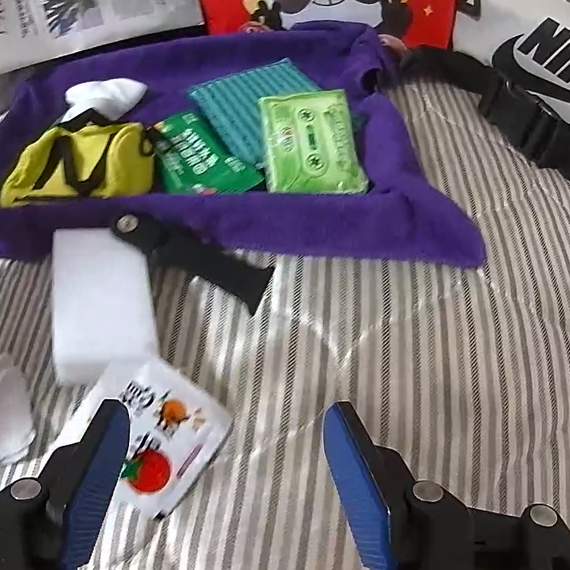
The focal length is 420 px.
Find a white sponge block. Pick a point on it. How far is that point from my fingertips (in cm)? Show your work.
Where the fingertips would meet: at (230, 417), depth ≈ 12.9 cm
White sponge block: at (100, 310), depth ≈ 19.4 cm
Ahead = object depth - fingertip depth = 19.4 - 12.9 = 6.5 cm
Right of the fingertips ≈ -6.2 cm
Down from the fingertips ≈ -3.3 cm
Total distance = √(ahead² + right² + down²) = √(6.5² + (-6.2)² + (-3.3)²) = 9.6 cm
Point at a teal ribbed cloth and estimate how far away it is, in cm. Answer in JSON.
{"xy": [246, 107], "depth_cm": 27.5}
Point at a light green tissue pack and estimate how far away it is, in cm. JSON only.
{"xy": [313, 141], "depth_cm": 21.8}
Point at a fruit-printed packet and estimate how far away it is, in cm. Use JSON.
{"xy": [151, 438], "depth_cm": 17.8}
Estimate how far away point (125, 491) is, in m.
0.172
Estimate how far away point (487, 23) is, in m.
0.227
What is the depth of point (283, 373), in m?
0.202
